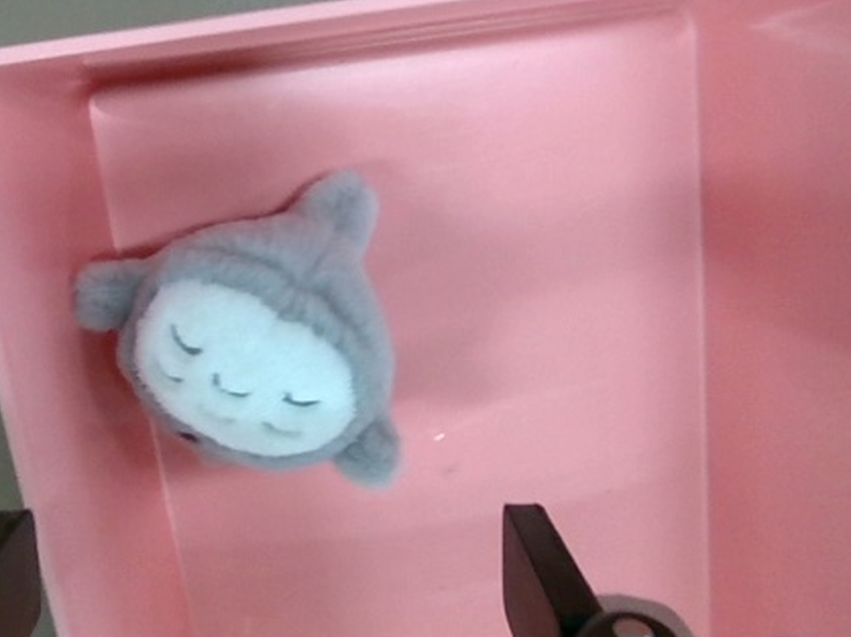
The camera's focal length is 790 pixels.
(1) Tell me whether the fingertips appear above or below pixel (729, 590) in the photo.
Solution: above
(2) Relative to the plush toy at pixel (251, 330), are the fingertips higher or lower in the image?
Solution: lower
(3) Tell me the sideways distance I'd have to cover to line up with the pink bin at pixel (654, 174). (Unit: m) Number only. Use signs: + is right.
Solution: 0.135
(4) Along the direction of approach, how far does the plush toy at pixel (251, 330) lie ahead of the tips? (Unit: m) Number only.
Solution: 0.062
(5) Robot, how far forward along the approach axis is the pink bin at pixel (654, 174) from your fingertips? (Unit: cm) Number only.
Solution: 13.3
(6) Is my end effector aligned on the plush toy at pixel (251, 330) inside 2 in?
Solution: yep
